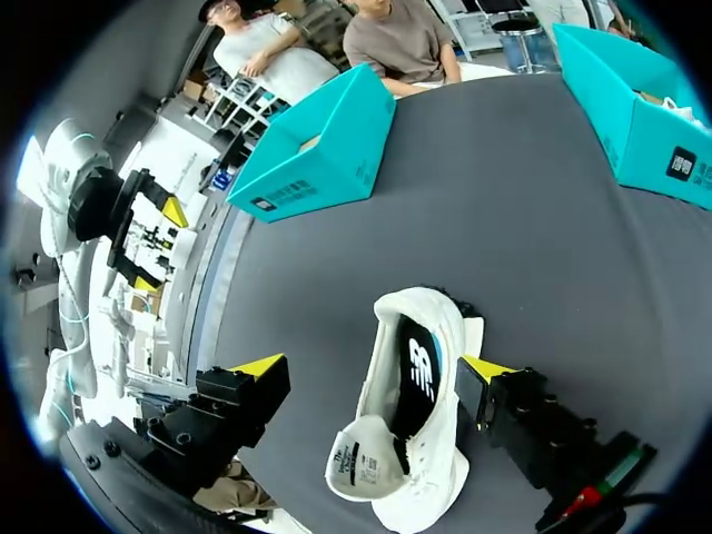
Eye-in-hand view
How far does the spot at pixel (505, 350) lie from the point of view of this shot?
(A) 5.1 cm
(B) 10.2 cm
(C) 20.7 cm
(D) 41.7 cm
(C) 20.7 cm
Relative to the spot at pixel (435, 318), how far back does the spot at pixel (272, 90) sit?
(A) 36.5 cm
(B) 76.5 cm
(B) 76.5 cm
How far apart are the spot at pixel (418, 177) and the spot at pixel (505, 350) in real space, point to point?
(A) 17.6 cm
(B) 28.0 cm
(B) 28.0 cm
